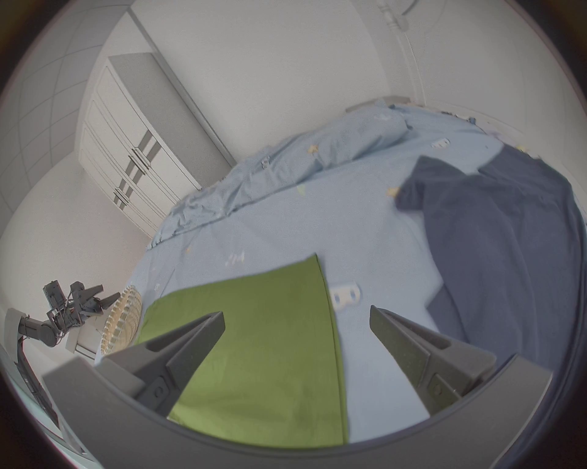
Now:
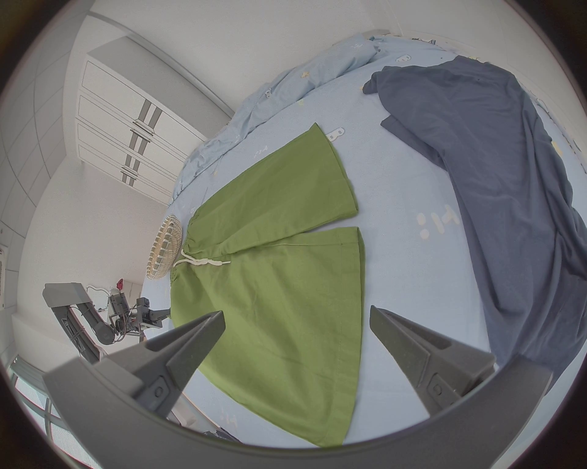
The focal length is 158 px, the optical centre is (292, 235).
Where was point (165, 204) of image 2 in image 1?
[150, 237]
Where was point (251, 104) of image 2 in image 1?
[245, 171]
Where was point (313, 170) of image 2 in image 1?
[295, 376]
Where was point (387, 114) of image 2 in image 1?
[438, 278]
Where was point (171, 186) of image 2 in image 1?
[159, 223]
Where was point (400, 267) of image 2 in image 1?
out of view
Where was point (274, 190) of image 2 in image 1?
[234, 375]
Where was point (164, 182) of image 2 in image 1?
[153, 216]
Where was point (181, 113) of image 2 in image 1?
[180, 153]
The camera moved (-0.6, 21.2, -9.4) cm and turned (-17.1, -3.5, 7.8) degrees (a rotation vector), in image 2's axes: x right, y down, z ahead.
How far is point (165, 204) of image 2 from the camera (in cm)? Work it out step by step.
In image 1: (150, 237)
Lens distortion: too large to triangulate
Depth ≈ 197.0 cm
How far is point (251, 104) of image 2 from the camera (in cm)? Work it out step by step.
In image 1: (245, 171)
Lens distortion: too large to triangulate
Depth ≈ 58.1 cm
